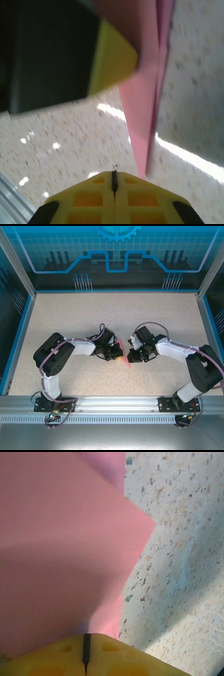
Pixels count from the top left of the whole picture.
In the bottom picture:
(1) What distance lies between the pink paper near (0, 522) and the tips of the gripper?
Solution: Approximately 6 cm
